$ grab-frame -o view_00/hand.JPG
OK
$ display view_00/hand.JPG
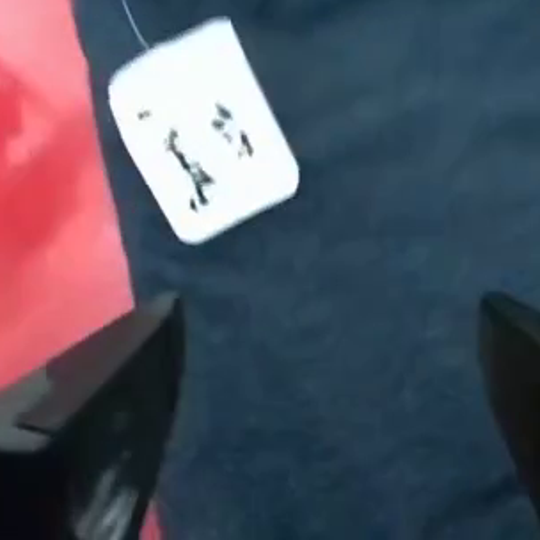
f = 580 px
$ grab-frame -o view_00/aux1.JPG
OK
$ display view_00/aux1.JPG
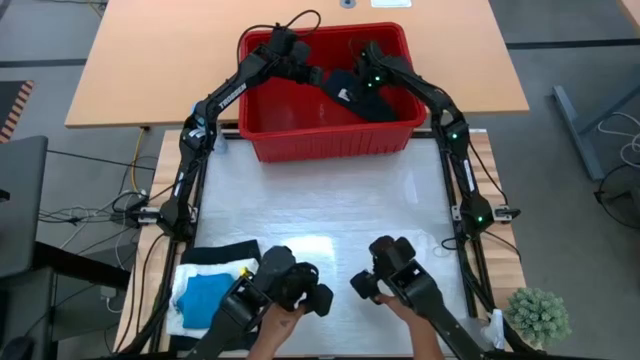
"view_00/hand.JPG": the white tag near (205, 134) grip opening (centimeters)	4
